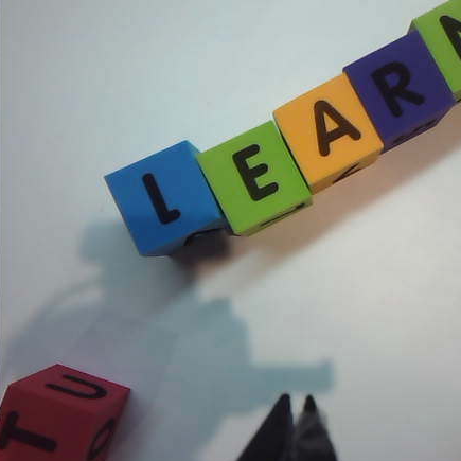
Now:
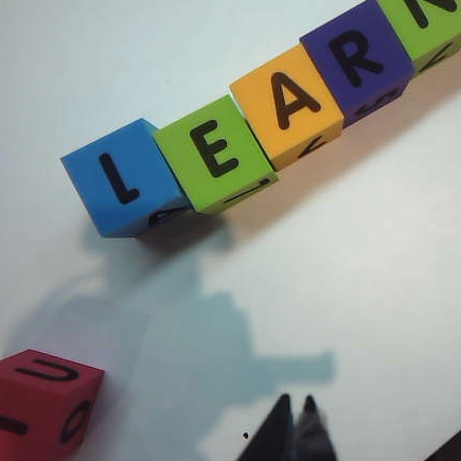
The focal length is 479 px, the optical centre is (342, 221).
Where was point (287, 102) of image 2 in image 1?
[329, 129]
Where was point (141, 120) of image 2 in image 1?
[185, 142]
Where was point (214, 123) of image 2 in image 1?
[256, 148]
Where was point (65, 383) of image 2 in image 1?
[93, 400]
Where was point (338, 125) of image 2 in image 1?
[376, 153]
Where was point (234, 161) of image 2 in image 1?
[274, 185]
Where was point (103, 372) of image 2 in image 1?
[129, 390]
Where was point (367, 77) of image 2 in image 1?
[408, 108]
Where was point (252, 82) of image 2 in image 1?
[295, 109]
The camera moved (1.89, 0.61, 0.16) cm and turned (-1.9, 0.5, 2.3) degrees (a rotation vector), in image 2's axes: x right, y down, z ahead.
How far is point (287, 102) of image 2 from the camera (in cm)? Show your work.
Match in image 1: (329, 129)
Lens distortion: small
Corrected for the turn = (329, 129) rotated by (1.9, -0.5, -2.3) degrees = (321, 113)
Disparity in x = 321 - 287 = 34 px
Pixels from centre = 321 - 342 = -21 px
Depth = (focal length * move right - pixels from centre * move ahead) / disparity = (479 * 1.89 - (-21) * 0.16) / 34 = (905.31 - (-3.36)) / 34 = 908.67 / 34 = 26.7 cm
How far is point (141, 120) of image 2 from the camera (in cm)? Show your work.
Match in image 1: (185, 142)
Lens distortion: small
Corrected for the turn = (185, 142) rotated by (1.9, -0.5, -2.3) degrees = (176, 132)
Disparity in x = 176 - 141 = 35 px
Pixels from centre = 176 - 342 = -166 px
Depth = (focal length * move right - pixels from centre * move ahead) / disparity = (479 * 1.89 - (-166) * 0.16) / 35 = (905.31 - (-26.56)) / 35 = 931.87 / 35 = 26.6 cm
